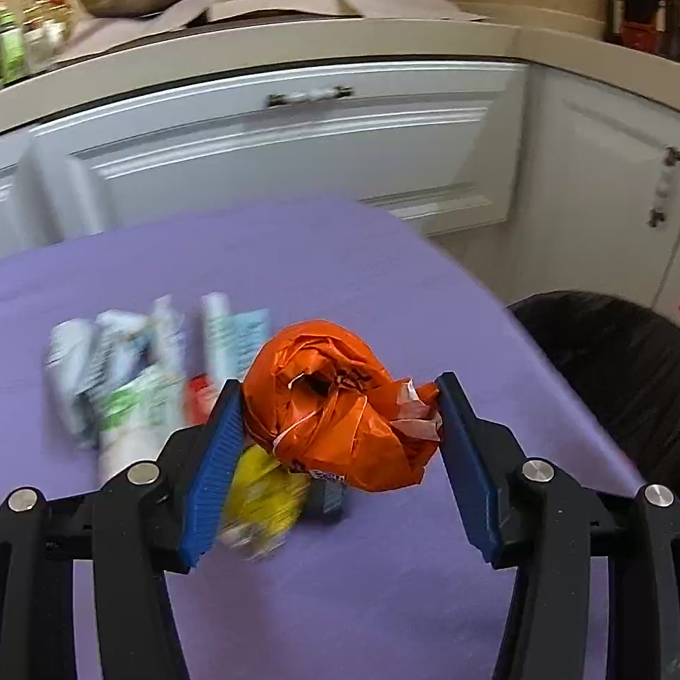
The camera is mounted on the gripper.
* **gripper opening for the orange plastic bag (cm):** 3.5
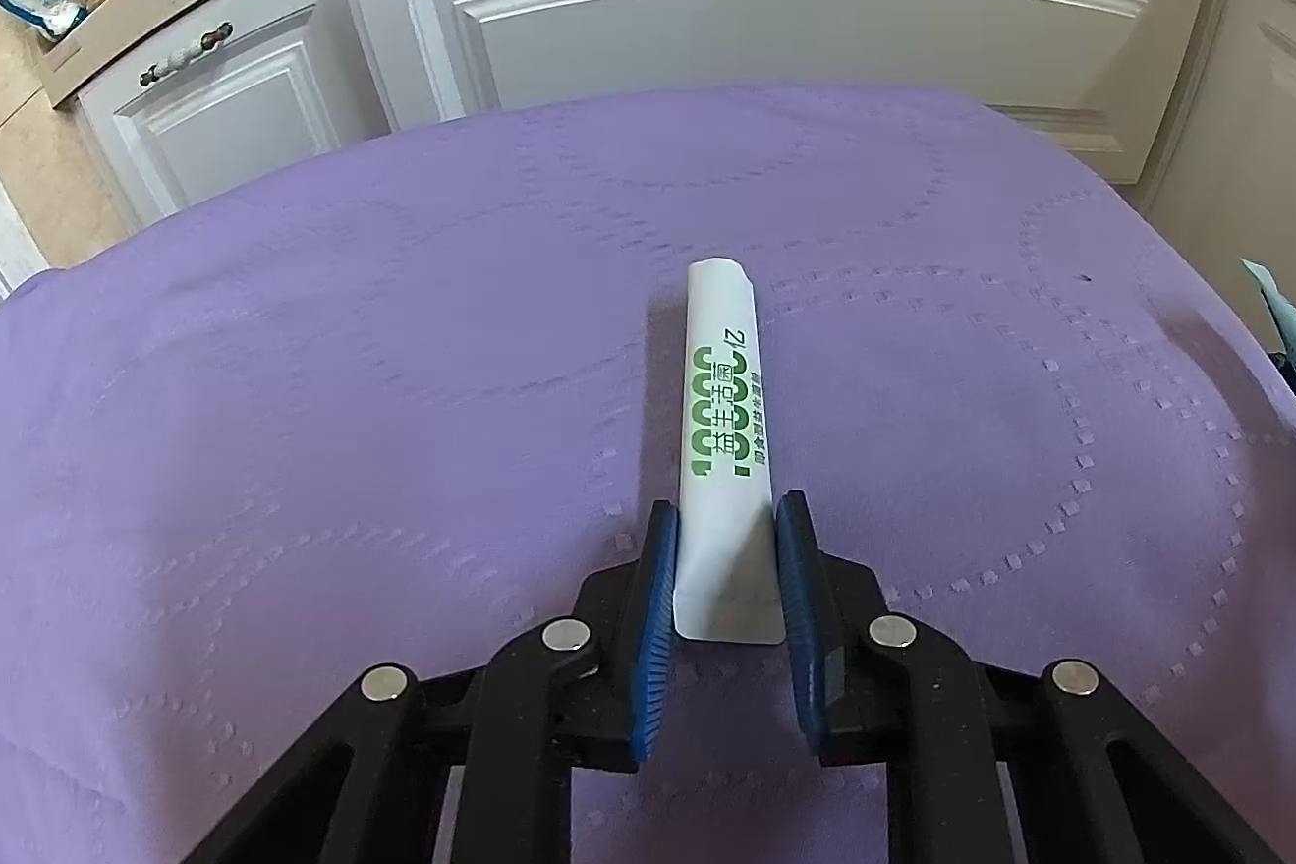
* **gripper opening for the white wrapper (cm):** 1.8
